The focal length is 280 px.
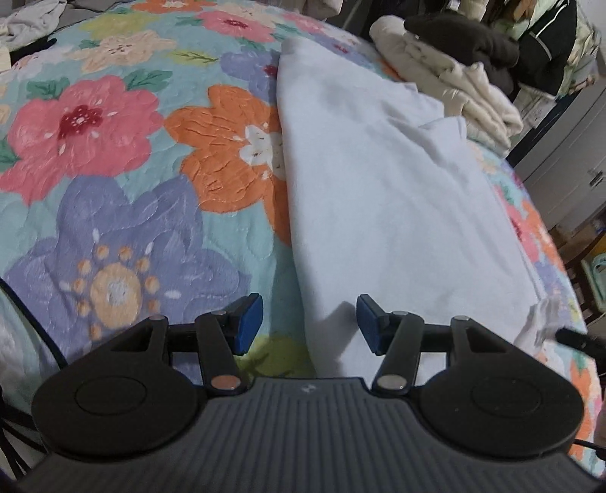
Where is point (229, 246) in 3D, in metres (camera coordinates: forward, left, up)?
(0.166, 0.046, -0.006)

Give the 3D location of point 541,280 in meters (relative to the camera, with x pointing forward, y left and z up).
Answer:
(0.339, -0.381, -0.072)

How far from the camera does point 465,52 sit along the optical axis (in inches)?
17.03

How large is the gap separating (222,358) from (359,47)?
779 mm

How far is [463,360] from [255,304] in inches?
3.59

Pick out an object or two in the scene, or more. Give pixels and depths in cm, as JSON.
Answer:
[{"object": "floral quilt", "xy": [125, 159], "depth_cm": 16.2}, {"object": "white garment", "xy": [382, 197], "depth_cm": 24.5}]

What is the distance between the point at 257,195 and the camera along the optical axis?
0.645 ft

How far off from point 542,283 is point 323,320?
0.416 meters

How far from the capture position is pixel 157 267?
0.139 meters

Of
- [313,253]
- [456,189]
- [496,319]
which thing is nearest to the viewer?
[313,253]

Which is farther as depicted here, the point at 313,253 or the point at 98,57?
the point at 98,57

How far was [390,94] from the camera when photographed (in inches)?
15.05

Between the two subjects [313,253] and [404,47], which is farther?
[404,47]

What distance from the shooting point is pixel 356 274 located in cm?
18.3

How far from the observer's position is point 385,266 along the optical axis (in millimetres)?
198

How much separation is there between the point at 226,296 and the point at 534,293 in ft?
1.069

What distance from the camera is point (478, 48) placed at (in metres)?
0.412

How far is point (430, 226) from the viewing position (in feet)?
0.806
